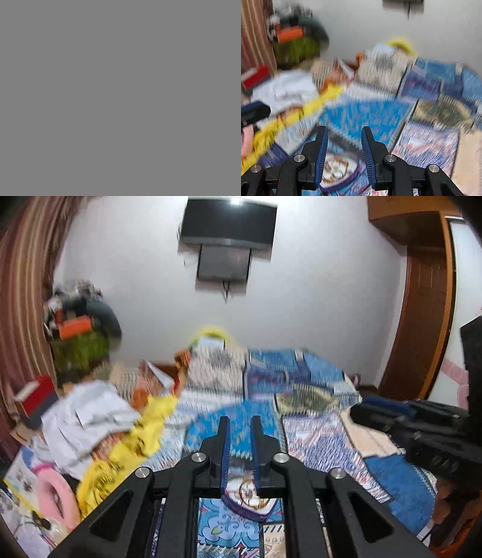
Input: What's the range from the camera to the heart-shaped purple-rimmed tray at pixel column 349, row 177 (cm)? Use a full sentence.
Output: The depth of the heart-shaped purple-rimmed tray at pixel column 349, row 177 is 25.2 centimetres.
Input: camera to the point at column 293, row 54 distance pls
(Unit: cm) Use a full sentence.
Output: Seen from the camera, the point at column 293, row 54 lies at a depth of 142.9 centimetres.
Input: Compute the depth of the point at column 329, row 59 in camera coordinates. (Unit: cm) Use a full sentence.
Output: The point at column 329, row 59 appears at a camera distance of 186.6 centimetres.
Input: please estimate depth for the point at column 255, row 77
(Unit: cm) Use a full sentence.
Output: In this image, the depth of the point at column 255, row 77 is roughly 93.9 centimetres.
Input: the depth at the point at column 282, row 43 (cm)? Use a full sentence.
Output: The distance from the camera to the point at column 282, row 43 is 137.7 centimetres.
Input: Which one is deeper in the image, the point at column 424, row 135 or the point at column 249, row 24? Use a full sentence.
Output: Between the point at column 249, row 24 and the point at column 424, row 135, the greater distance from the camera belongs to the point at column 249, row 24.
